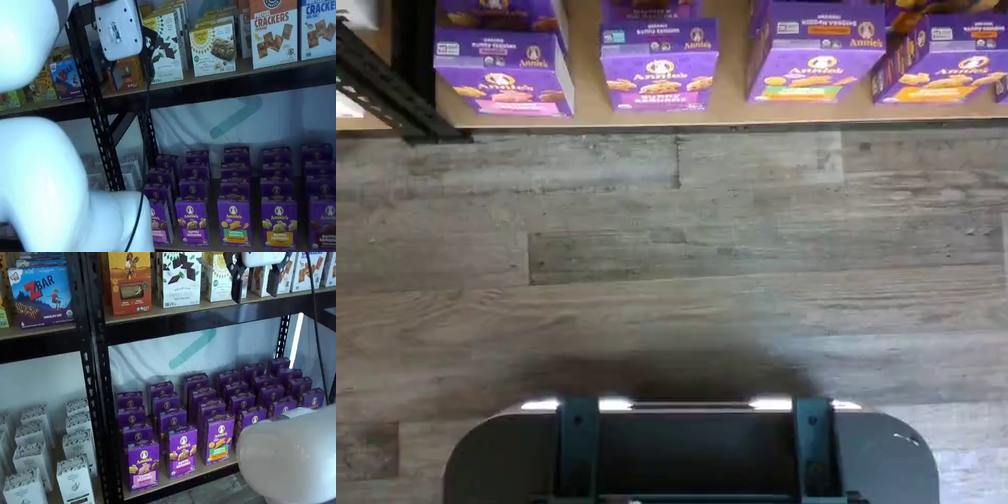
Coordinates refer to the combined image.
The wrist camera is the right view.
Input: What's the as-the-crow-flies distance from the grey plank floor @ (673, 262) to the surface at (521, 288)?
Output: 0.239 m.
Input: Distance between the surface at (498, 451) and the surface at (357, 397) please
Output: 0.446 m.
Input: i need the depth for the surface at (357, 397)
Output: 0.960 m.
Input: Depth reading at the grey plank floor @ (673, 262)?
Output: 0.990 m.
Input: Please report the distance between the lens and the surface at (821, 196).
Output: 1.008 m.
Input: The surface at (506, 464): less than 0.28 m from camera?
Output: No.
Input: Determine the distance from the surface at (506, 464) to the surface at (961, 335).
Output: 0.718 m.
Input: How far off is the surface at (498, 451) from whoever took this picture?
Output: 0.634 m.
